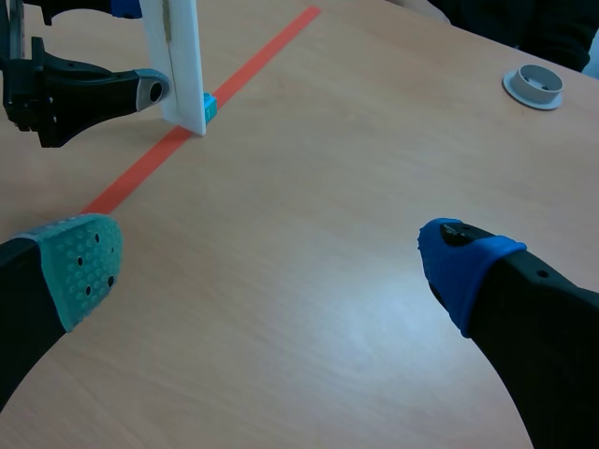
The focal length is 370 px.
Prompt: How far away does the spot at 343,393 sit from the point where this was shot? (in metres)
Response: Estimated at 0.255 m.

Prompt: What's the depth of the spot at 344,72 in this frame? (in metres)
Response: 0.454 m.

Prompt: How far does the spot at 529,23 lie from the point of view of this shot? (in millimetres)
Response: 817 mm, roughly.

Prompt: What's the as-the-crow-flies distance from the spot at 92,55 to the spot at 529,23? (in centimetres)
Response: ~89.1 cm

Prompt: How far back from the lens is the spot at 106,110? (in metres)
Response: I'd estimate 0.252 m.

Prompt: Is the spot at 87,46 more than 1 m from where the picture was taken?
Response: No

